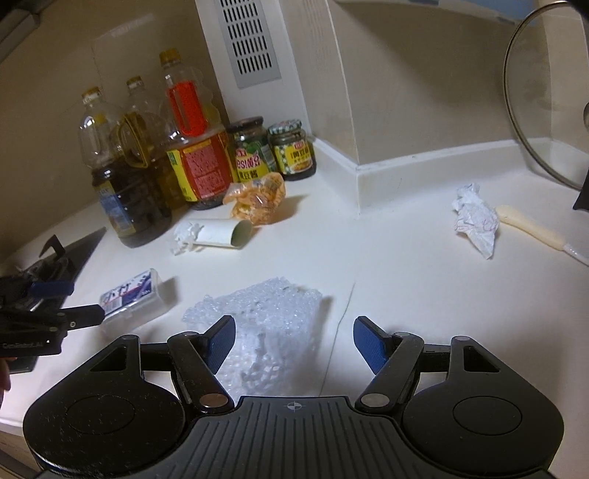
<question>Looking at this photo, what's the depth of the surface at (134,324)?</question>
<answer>Maybe 10.1 in.</answer>
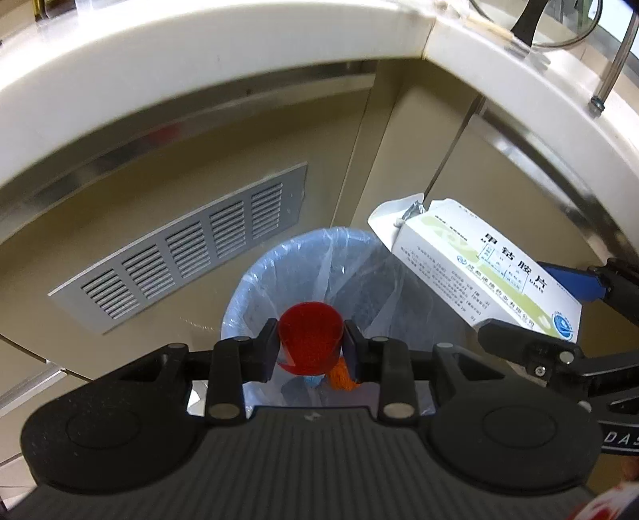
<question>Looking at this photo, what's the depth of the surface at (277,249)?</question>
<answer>Maybe 11.9 in.</answer>
